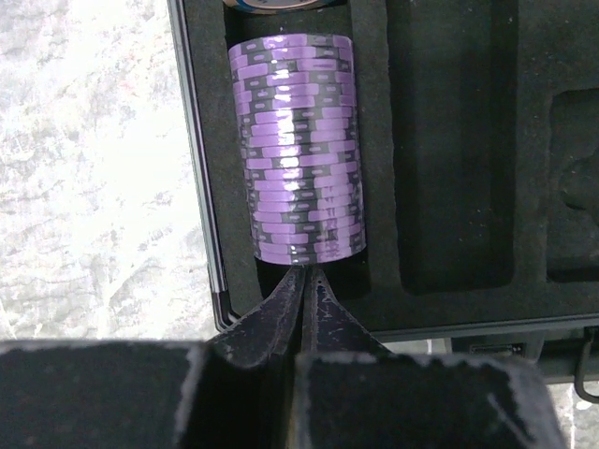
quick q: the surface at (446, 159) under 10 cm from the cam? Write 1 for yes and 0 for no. 0
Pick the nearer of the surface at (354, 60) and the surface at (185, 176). The surface at (354, 60).
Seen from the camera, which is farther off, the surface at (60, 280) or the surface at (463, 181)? The surface at (60, 280).
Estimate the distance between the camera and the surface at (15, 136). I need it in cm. Approx. 19.4 cm.
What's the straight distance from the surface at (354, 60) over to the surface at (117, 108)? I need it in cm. Approx. 11.7 cm.
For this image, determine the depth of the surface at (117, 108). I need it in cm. Approx. 18.9 cm.
